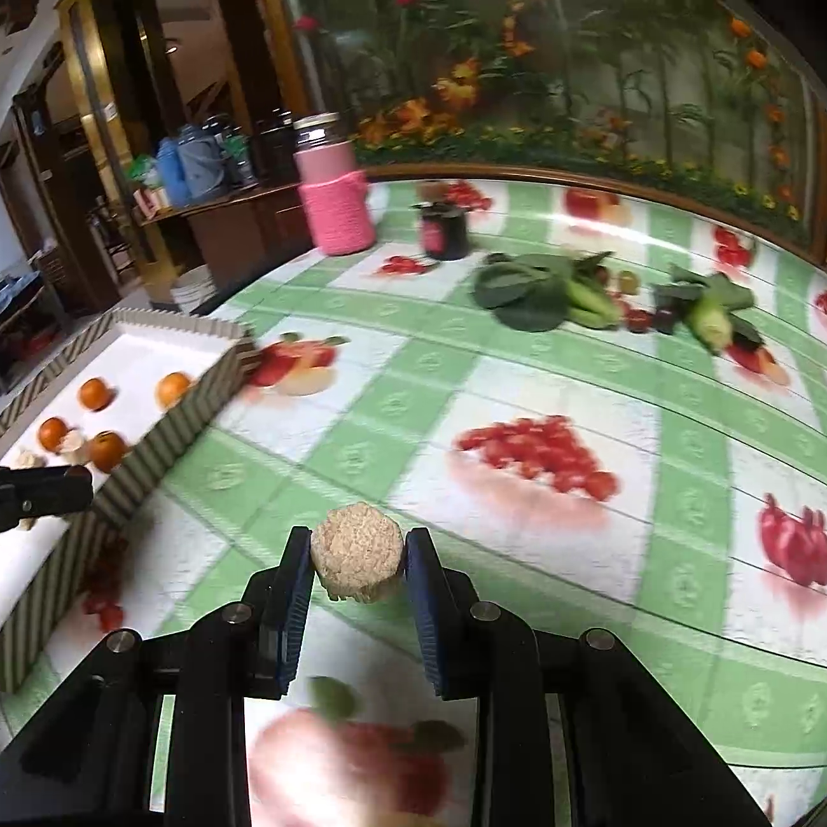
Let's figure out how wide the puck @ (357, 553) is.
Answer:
2.7 cm.
